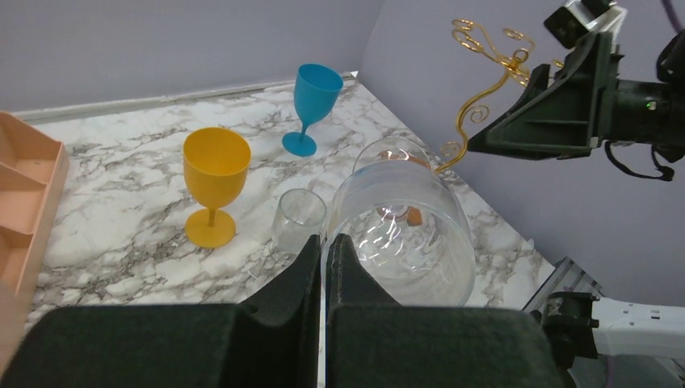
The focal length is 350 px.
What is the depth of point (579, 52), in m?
0.292
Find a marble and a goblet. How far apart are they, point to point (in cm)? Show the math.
Marble: at (122, 258), depth: about 47.0 cm
Goblet: at (217, 153), depth: about 46.9 cm
Difference across the image: about 19.2 cm
Depth difference = 47.0 - 46.9 = 0.1 cm
Total distance = sqrt(difference across the image^2 + depth difference^2) = sqrt(19.2^2 + 0.1^2) = 19.2 cm
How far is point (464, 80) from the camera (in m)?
0.834
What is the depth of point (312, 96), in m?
0.614
